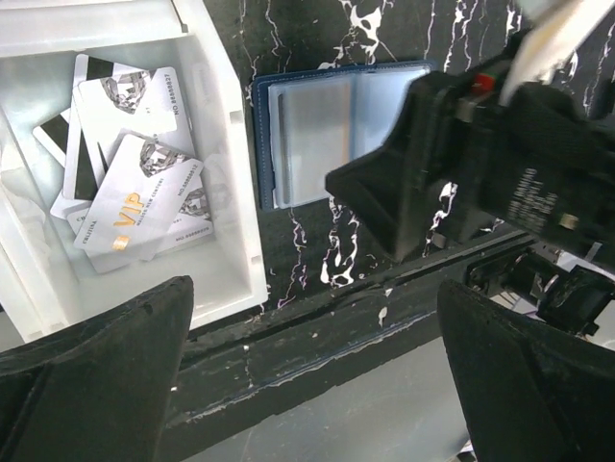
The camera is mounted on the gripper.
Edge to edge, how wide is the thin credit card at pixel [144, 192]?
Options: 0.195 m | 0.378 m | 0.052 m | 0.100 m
0.052 m
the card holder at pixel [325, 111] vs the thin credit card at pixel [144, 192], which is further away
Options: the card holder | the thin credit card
the card holder
